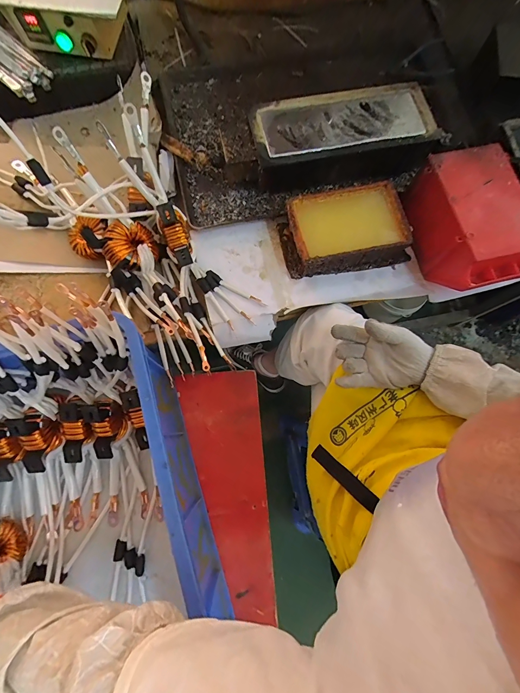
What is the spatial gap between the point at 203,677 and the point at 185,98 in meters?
0.899

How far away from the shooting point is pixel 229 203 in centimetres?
61.6

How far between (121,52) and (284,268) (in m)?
0.584

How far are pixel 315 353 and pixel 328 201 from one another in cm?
28.0

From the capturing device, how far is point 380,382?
47.1 cm

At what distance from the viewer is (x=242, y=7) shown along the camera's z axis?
0.729 m

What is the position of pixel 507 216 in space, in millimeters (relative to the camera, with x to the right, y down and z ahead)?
(412, -216, 515)

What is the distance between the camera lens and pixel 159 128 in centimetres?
60.3

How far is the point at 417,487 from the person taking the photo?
0.920ft

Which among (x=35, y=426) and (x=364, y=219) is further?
(x=364, y=219)

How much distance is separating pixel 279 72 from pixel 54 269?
68.3 centimetres

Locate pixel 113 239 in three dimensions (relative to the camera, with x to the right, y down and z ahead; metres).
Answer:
(-0.242, -0.176, 0.511)

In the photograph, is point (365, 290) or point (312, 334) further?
point (365, 290)

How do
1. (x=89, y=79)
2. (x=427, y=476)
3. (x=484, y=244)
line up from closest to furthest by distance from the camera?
(x=427, y=476)
(x=484, y=244)
(x=89, y=79)

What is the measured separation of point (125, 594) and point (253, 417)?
34.7 cm

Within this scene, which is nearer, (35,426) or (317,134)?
(35,426)

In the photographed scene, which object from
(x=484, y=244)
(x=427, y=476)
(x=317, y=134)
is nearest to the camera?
(x=427, y=476)

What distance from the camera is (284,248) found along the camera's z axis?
59.5 centimetres

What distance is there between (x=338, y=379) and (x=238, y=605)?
1.359 feet

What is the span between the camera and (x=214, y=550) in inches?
20.70

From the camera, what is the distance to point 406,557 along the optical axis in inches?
9.06

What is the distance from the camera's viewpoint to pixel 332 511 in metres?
0.468

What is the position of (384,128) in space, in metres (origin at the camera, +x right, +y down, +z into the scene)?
(0.232, -0.407, 0.576)
